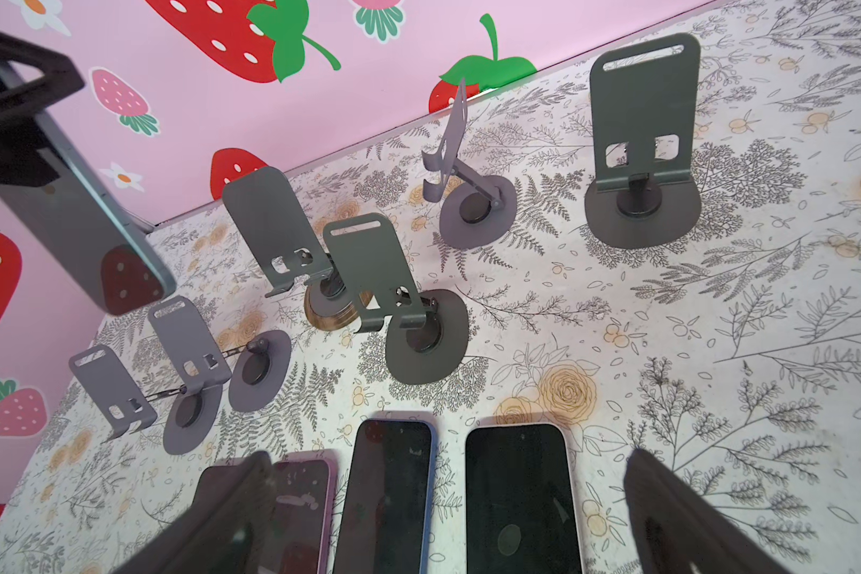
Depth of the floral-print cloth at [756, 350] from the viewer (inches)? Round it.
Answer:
9 in
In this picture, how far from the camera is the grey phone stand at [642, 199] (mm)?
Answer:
289 mm
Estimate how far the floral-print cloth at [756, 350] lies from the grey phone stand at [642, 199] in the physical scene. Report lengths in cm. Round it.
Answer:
13 cm
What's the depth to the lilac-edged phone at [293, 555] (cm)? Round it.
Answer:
27 cm
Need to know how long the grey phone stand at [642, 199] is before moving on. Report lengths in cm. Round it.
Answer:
13 cm
